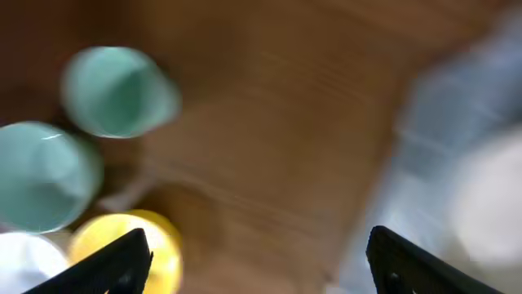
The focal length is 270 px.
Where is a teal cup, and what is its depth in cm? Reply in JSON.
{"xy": [120, 96], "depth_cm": 30.9}
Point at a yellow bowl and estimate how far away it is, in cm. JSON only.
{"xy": [111, 225], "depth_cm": 32.2}
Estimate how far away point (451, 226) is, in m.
0.315
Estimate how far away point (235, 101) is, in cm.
31.3
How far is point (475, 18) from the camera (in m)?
0.294
